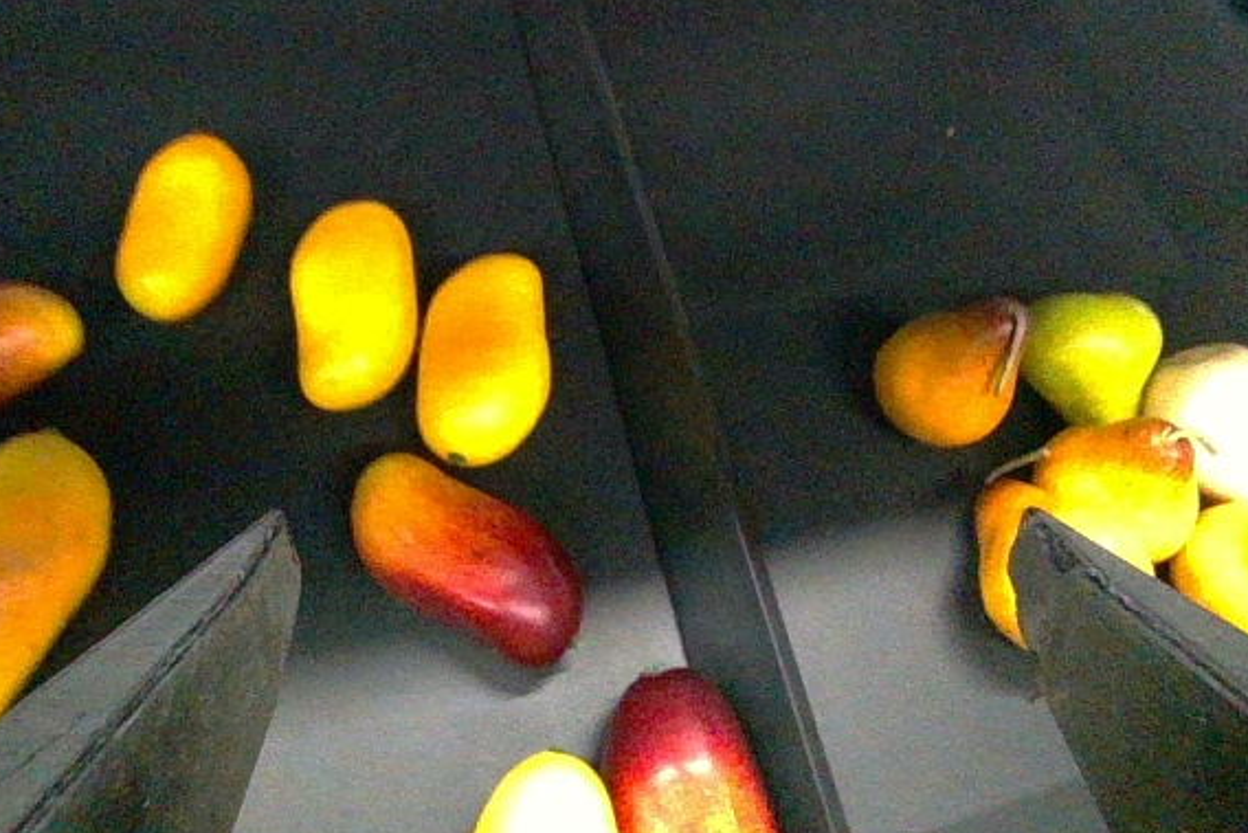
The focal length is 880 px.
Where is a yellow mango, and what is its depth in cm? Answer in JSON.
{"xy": [3, 570], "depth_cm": 34.6}
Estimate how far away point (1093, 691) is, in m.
0.087
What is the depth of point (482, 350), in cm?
42.9
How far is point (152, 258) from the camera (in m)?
0.434
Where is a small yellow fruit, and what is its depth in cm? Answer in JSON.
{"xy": [550, 807], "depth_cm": 32.7}
